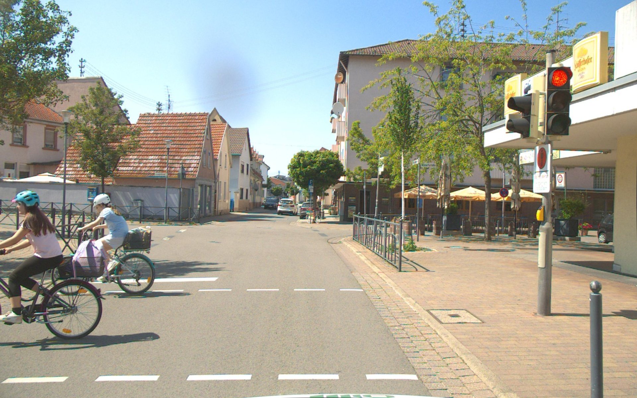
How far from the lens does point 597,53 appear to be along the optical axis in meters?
8.74

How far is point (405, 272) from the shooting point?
10.6 meters

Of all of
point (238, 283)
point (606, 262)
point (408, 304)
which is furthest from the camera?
point (606, 262)

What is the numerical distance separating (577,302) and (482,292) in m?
1.36

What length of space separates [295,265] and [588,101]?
6.80 metres

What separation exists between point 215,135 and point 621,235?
3973 centimetres

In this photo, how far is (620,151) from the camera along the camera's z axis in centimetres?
1123

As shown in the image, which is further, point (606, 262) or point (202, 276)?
point (606, 262)

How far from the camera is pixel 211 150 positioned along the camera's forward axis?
42.7 m

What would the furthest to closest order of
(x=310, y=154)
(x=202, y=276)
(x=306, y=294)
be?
(x=310, y=154) → (x=202, y=276) → (x=306, y=294)

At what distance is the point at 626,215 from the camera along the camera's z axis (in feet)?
36.2

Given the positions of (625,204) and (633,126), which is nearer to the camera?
(633,126)

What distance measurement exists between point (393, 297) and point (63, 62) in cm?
1004

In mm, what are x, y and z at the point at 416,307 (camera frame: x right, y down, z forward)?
(1278, 1470, 7402)

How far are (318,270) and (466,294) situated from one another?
3.83 m

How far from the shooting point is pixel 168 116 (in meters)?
41.7

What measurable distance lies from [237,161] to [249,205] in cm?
1026

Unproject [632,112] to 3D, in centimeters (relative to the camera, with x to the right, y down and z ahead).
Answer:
(471, -122, 819)

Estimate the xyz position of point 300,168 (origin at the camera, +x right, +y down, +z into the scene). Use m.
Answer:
(-1.66, -1.87, 38.19)

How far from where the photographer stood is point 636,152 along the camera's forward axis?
10.7 meters

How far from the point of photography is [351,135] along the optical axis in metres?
36.5

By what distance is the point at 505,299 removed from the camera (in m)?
7.83
